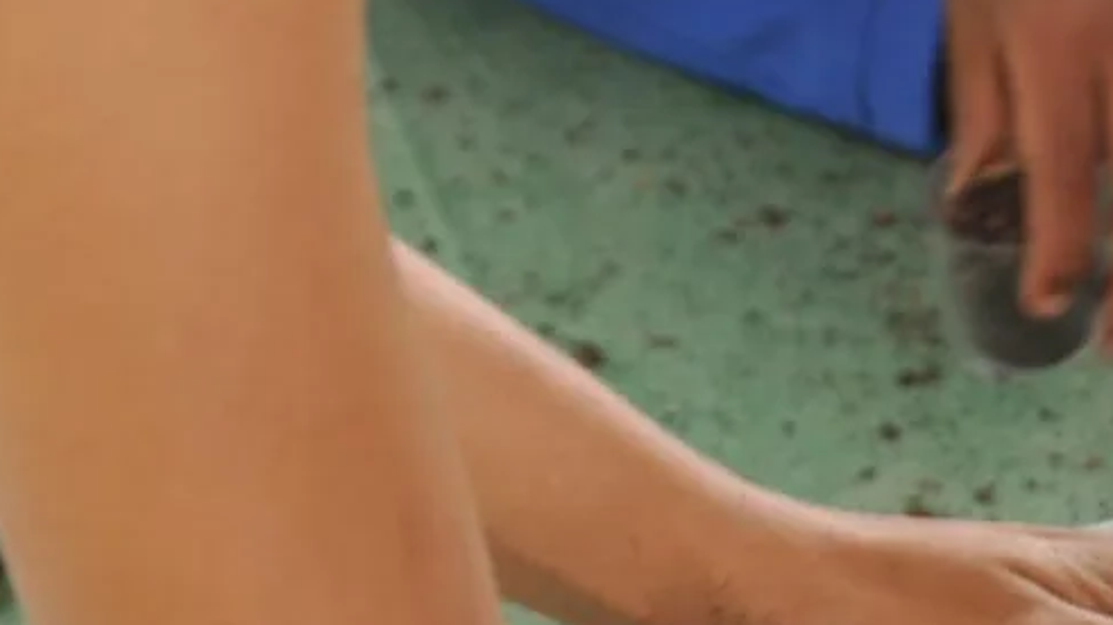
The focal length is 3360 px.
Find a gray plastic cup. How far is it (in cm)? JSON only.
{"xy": [1000, 275], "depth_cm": 99.2}
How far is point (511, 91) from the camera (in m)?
1.20
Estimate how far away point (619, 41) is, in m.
1.21
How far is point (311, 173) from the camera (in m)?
0.56
